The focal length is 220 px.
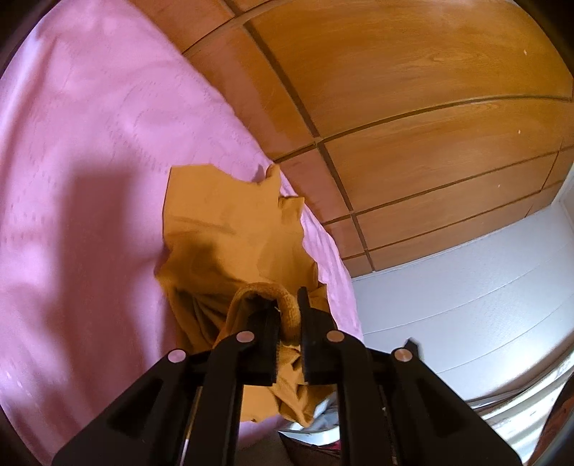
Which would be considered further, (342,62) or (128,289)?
(342,62)

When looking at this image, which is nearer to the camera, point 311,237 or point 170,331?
point 170,331

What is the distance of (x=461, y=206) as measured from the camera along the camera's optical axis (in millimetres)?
786

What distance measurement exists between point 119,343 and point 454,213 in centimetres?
121.0

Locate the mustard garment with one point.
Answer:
[230,229]

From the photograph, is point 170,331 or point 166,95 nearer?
point 170,331

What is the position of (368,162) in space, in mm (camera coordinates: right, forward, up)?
(253, 594, 227)

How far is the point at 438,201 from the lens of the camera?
75.6 centimetres

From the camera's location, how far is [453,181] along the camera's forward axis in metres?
0.646

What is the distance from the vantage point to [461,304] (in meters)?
1.037

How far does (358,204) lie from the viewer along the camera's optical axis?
75.9 centimetres

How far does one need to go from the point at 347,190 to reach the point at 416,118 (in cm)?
33.3

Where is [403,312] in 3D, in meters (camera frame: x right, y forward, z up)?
(0.769, 1.214, -0.468)

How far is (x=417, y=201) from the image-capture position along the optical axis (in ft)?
2.467

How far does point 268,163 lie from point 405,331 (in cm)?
130.3

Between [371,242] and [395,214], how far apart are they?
22.8cm

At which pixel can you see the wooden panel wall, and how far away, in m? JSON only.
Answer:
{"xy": [413, 90], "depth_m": 0.374}

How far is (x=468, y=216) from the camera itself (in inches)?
34.02

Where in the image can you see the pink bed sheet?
[90,143]

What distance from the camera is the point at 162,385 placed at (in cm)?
5.1
